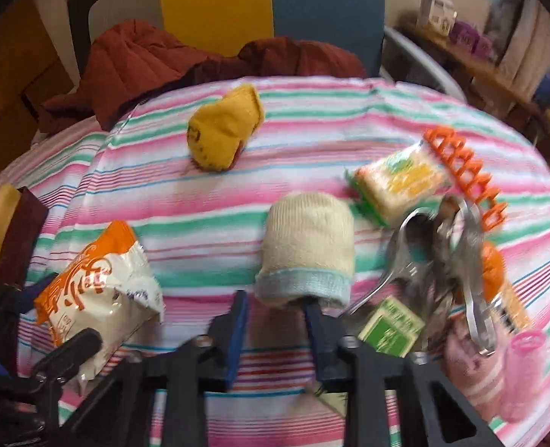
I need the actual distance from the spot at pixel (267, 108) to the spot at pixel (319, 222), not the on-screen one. 188 millimetres
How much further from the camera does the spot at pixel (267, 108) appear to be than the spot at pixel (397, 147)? 38 millimetres
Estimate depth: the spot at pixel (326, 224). 126 millimetres
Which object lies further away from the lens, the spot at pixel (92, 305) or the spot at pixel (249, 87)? the spot at pixel (249, 87)
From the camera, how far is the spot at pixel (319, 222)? 126 millimetres
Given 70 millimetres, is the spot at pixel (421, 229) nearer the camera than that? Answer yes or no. no
